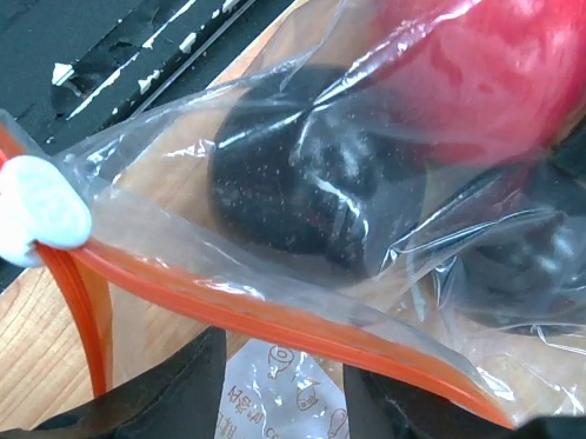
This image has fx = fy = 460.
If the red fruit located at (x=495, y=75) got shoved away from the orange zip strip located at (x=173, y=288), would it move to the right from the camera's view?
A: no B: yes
B

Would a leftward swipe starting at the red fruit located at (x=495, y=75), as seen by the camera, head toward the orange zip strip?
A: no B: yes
B

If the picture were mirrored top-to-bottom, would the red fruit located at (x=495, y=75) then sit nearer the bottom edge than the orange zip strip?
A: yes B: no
A

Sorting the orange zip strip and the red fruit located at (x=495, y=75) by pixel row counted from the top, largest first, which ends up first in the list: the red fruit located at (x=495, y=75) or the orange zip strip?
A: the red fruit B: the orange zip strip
B

